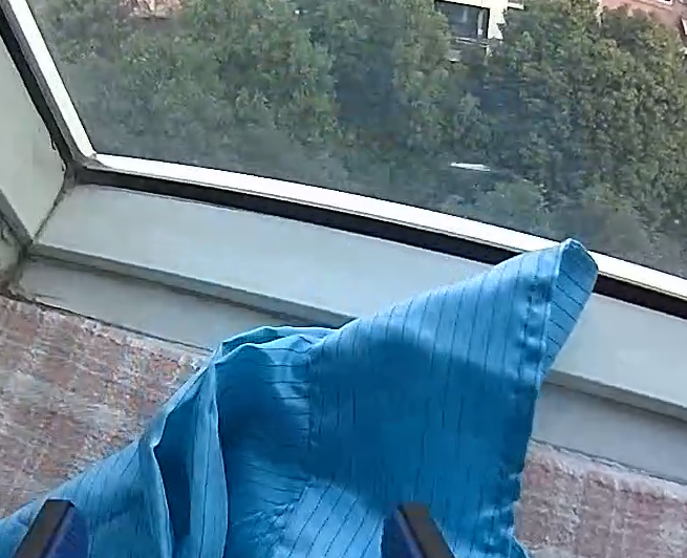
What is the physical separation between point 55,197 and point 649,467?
0.946ft

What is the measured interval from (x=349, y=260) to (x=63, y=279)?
13.8cm

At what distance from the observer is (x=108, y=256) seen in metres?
0.279

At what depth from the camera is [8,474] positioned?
0.236 metres

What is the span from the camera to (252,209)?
0.926 feet

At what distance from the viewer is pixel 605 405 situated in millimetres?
240

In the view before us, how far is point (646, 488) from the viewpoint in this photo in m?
0.223

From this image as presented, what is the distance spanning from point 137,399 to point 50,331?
0.059 metres

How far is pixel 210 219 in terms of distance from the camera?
28.0cm

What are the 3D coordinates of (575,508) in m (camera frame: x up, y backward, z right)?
(-0.082, -0.220, 0.089)

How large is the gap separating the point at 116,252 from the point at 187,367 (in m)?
0.065

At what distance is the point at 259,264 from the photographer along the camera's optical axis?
0.880 ft

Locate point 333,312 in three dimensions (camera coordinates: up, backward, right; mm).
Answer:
(-13, -254, -4)

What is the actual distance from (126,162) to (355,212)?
0.113m

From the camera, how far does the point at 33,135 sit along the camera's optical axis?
10.15 inches

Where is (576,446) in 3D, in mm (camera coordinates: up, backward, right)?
(-61, -232, 91)

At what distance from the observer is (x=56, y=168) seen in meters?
0.280

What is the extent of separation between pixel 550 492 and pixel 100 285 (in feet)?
0.704
